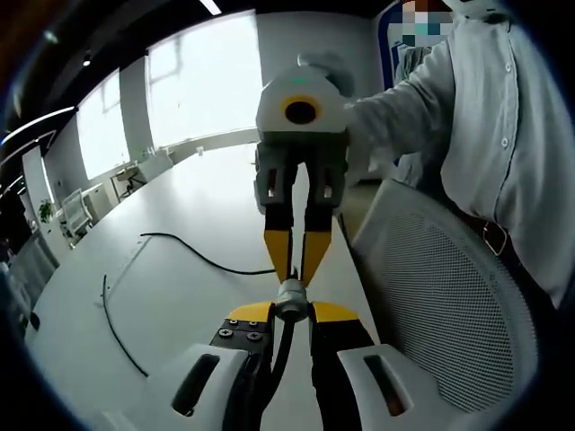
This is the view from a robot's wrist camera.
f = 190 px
Judging by eye, pixel (243, 239) is 453 mm from the camera.
Of the gland seen at (289, 301) and pixel (325, 299), the one farther from the camera is pixel (325, 299).
Out of pixel (310, 180) and pixel (419, 267), the one further from the camera is pixel (419, 267).
Of pixel (425, 283) and pixel (194, 312), the more remote from the camera is pixel (194, 312).
The range from the camera to pixel (171, 180) is 1032 mm.
The Euclidean distance from the gland seen at (289, 301) to pixel (194, 312) measures 265 mm.
